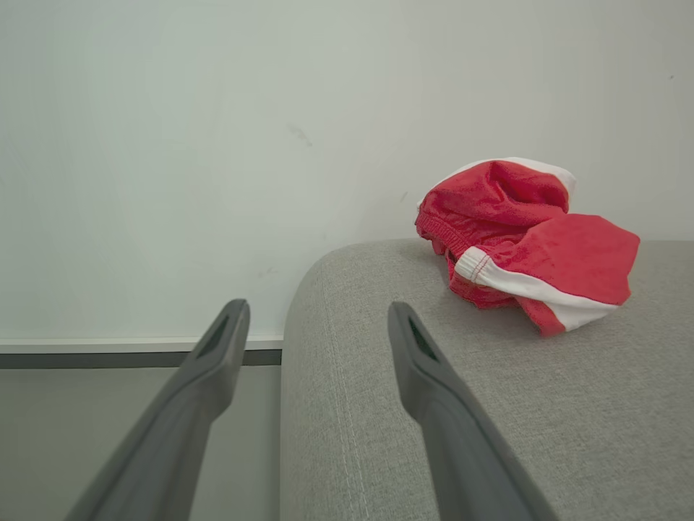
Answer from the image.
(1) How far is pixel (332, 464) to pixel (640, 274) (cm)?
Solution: 33.8 cm
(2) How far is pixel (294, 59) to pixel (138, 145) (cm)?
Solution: 23.8 cm
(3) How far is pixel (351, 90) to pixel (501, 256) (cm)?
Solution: 35.2 cm
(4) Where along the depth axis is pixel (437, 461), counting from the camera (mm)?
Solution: 70 mm
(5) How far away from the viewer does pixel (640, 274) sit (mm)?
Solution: 344 mm
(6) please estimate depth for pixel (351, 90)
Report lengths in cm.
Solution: 48.3 cm
